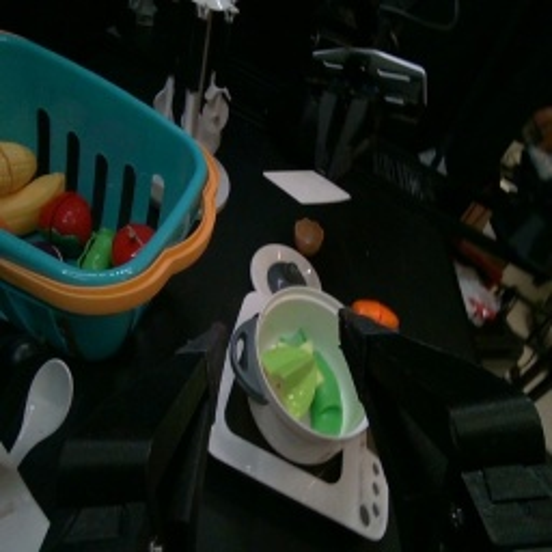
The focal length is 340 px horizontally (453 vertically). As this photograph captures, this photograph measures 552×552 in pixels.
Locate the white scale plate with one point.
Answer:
[326, 479]

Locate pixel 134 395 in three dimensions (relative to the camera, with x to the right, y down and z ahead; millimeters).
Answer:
(-37, 24, 92)

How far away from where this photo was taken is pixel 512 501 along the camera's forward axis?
68 millimetres

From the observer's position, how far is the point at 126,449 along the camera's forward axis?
0.238 ft

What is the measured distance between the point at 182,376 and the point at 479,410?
0.077 meters

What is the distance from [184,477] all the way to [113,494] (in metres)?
0.039

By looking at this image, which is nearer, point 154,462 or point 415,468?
point 154,462

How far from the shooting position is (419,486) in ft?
0.335

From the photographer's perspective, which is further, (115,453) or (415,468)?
(415,468)

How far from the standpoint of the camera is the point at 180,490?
10.4 centimetres

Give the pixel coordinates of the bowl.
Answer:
(302, 378)

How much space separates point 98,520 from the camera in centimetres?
6.9

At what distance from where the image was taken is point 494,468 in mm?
72

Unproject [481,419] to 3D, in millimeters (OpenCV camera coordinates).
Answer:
(46, 23, 73)

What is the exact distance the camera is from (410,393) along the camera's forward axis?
89 millimetres

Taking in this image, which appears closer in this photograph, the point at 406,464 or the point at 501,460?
the point at 501,460

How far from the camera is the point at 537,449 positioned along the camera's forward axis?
72mm

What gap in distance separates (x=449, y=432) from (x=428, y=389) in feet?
0.033

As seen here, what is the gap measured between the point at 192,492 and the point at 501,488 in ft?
0.269
